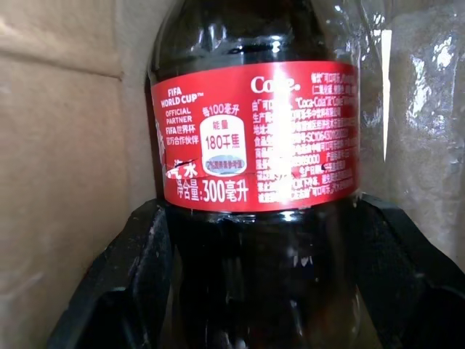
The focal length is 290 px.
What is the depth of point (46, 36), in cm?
6.6
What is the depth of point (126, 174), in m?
0.09
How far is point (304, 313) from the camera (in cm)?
7.7
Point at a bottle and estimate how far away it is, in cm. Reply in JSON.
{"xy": [254, 105], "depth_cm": 6.8}
